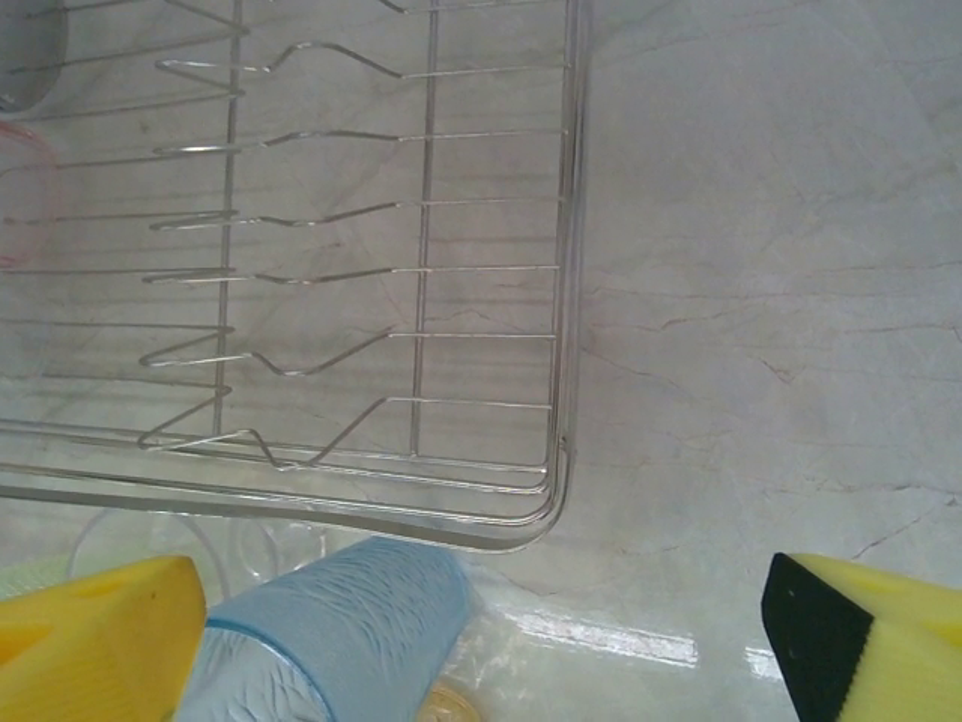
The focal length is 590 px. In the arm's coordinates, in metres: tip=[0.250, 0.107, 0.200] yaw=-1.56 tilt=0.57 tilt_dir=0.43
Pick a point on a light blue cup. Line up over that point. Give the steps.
Light blue cup: pixel (358, 627)
Going straight down, the gripper lands at: (583, 460)
Gap right in the picture ≈ -0.064 m
Gap up in the picture ≈ -0.045 m
Picture right, in the arm's axes = (cos(yaw), sin(yaw)) = (cos(-1.56), sin(-1.56)) = (0.011, -1.000)
Picture up, in the arm's axes = (-sin(yaw), cos(yaw)) = (1.000, 0.011)
Move = gap right × picture right + gap up × picture up = -0.064 × (0.011, -1.000) + (-0.045) × (1.000, 0.011) = (-0.046, 0.064) m
Goal = tip + move = (0.250, 0.107) + (-0.046, 0.064) = (0.204, 0.171) m
Distance to move = √((-0.046)² + 0.064²) = 0.079 m
Lined up before the move (within 0.02 m)? 0.079 ≥ 0.02, so no
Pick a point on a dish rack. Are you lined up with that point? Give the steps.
Dish rack: pixel (295, 307)
Going straight down, the gripper lands at: (583, 460)
Gap right in the picture ≈ -0.153 m
Gap up in the picture ≈ 0.079 m
Picture right, in the arm's axes = (cos(yaw), sin(yaw)) = (cos(-1.56), sin(-1.56)) = (0.011, -1.000)
Picture up, in the arm's axes = (-sin(yaw), cos(yaw)) = (1.000, 0.011)
Move = gap right × picture right + gap up × picture up = -0.153 × (0.011, -1.000) + 0.079 × (1.000, 0.011) = (0.077, 0.154) m
Goal = tip + move = (0.250, 0.107) + (0.077, 0.154) = (0.327, 0.261) m
Distance to move = √(0.077² + 0.154²) = 0.172 m
Lined up (within 0.02 m)? 0.172 ≥ 0.02, so no
